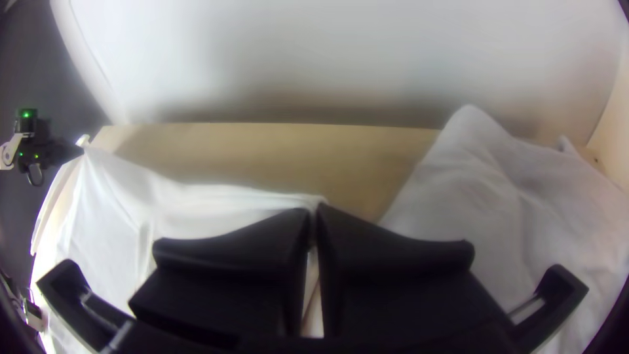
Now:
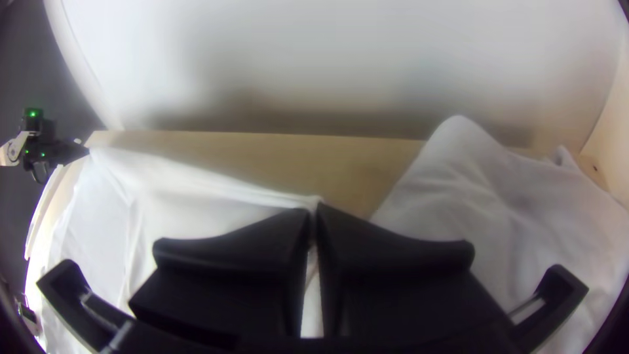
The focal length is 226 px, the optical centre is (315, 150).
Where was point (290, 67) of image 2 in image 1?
[303, 60]
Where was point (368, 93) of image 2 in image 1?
[379, 85]
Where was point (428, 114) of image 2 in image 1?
[436, 105]
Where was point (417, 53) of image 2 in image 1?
[426, 47]
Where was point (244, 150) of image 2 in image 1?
[264, 140]
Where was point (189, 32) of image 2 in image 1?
[200, 26]
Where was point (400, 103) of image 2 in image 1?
[410, 95]
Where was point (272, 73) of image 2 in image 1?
[285, 66]
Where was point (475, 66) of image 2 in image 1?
[481, 60]
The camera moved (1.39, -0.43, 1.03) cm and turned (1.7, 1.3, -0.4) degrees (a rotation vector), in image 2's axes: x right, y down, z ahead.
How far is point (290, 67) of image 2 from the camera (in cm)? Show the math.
Same point in image 1: (303, 60)
Lens distortion: small
Corrected for the turn = (303, 60) rotated by (-1.7, -1.3, 0.4) degrees = (299, 67)
Disparity in x = 299 - 290 = 9 px, too small to triangulate
Depth: about 37.8 cm
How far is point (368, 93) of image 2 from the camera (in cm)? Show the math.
Same point in image 1: (379, 85)
Lens distortion: small
Corrected for the turn = (379, 85) rotated by (-1.7, -1.3, 0.4) degrees = (373, 93)
Disparity in x = 373 - 368 = 5 px, too small to triangulate
Depth: about 37.6 cm
